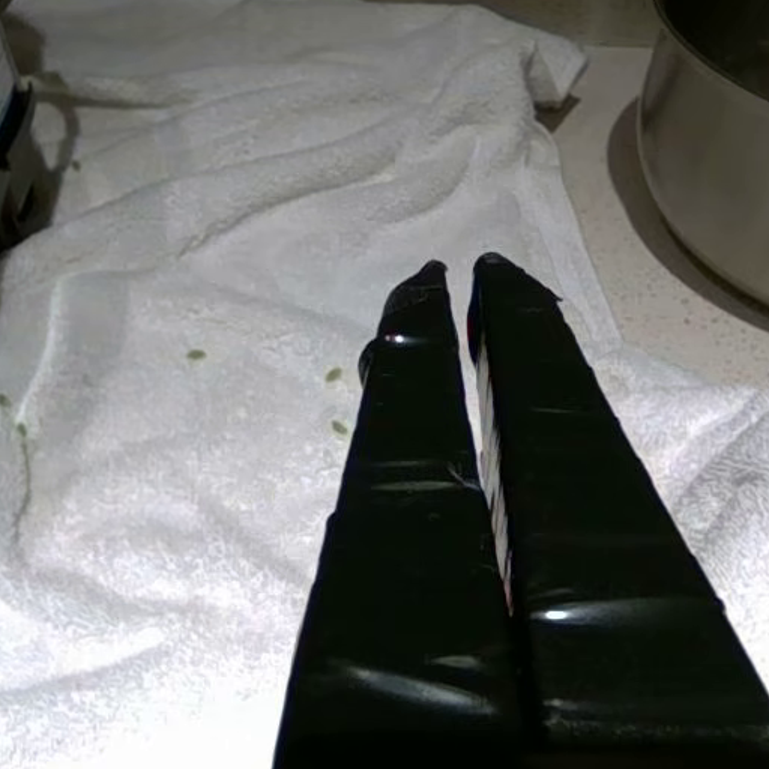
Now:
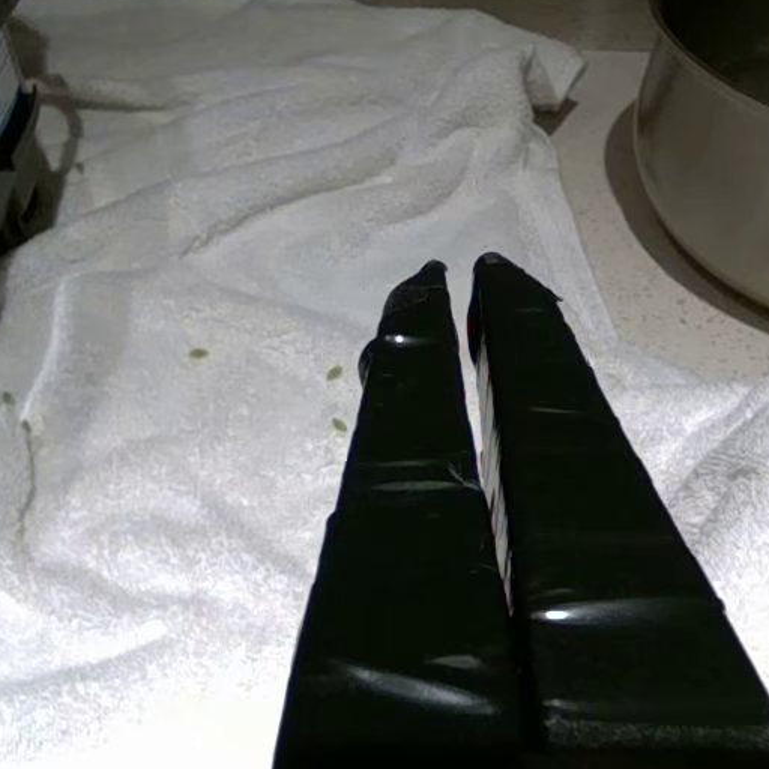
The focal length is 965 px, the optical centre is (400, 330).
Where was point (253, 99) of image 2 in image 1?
[251, 97]
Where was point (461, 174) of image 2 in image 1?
[462, 173]
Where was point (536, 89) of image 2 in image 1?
[538, 86]
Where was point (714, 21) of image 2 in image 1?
[718, 17]
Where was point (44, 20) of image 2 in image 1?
[40, 16]
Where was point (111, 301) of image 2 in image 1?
[108, 301]
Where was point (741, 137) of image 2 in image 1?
[746, 135]
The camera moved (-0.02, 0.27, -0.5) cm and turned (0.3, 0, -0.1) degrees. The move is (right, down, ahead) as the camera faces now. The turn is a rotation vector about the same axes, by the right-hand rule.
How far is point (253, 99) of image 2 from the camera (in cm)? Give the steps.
Match in image 1: (251, 97)
Lens distortion: small
Corrected for the turn = (251, 97) rotated by (-0.3, 0, 0.1) degrees = (252, 102)
Parallax in y = 102 - 99 = 3 px, too small to triangulate
Estimated depth: about 54.0 cm
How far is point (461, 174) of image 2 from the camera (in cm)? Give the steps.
Match in image 1: (462, 173)
Lens distortion: small
Corrected for the turn = (462, 173) rotated by (-0.3, 0, 0.1) degrees = (462, 178)
Parallax in y = 178 - 174 = 4 px, too small to triangulate
Estimated depth: about 49.2 cm
